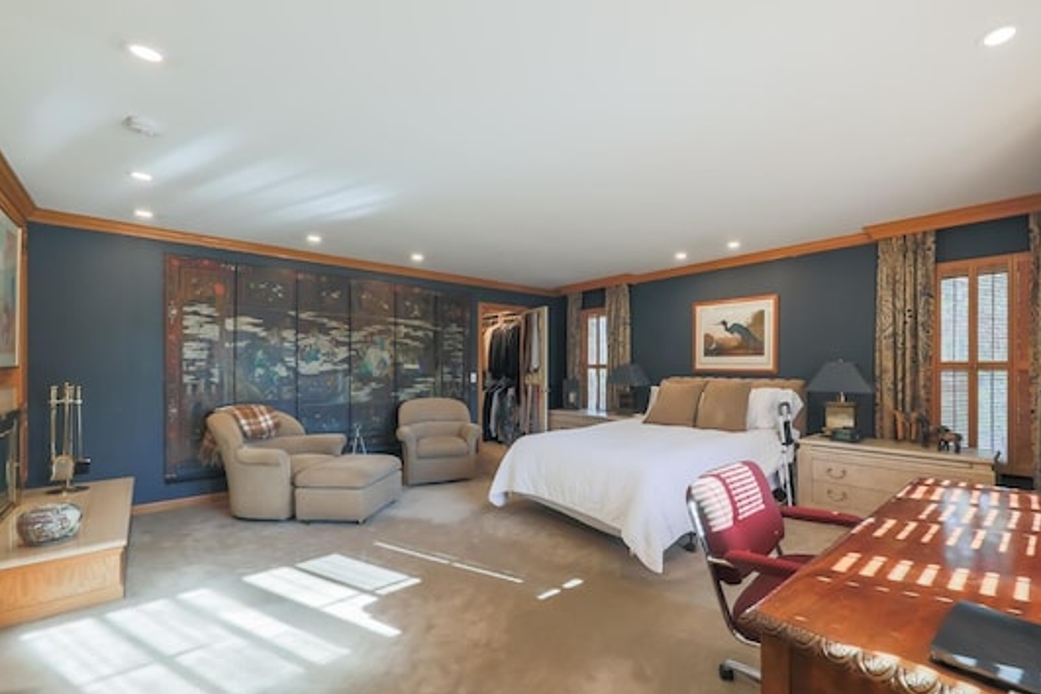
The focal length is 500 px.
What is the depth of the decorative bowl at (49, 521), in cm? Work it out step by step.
Opposite edges: (16, 530), (83, 515)
Actual size ≈ 36.6 cm
Size in pixels = √((83 - 16)² + (530 - 515)²) = 69 px
Depth = focal length · actual size / size in pixels = 500 · 36.6 / 69 = 265.2 cm
